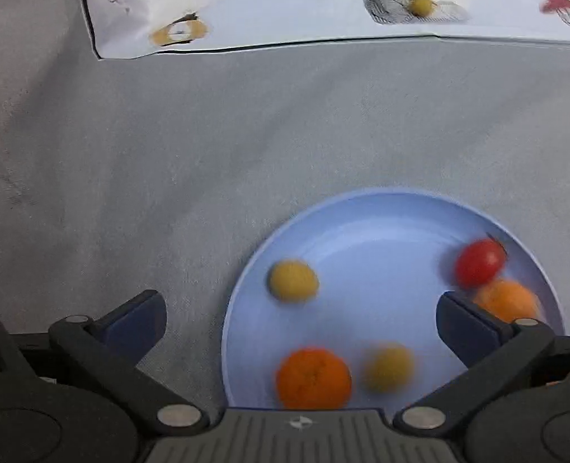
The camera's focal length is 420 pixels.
The red tomato at <480, 261> lies at roughly 22 centimetres from the camera.
Looking through the camera, the pale blue plate at <350, 222> is about 26 centimetres away.
The distance between the lens and point <441, 198> is 25 centimetres.
From the viewpoint of this photo, point <339, 67> is 36 centimetres away.
The real-world distance between point <234, 190> and the red tomato at <480, 261> is approximately 17 centimetres.
The segment joining point <441, 198> and the pale blue plate at <350, 222> has a length of 6 centimetres.
The distance from the camera to point <234, 190> is 29 centimetres.
The real-world distance between point <349, 36> and point <392, 222> is approximately 23 centimetres.
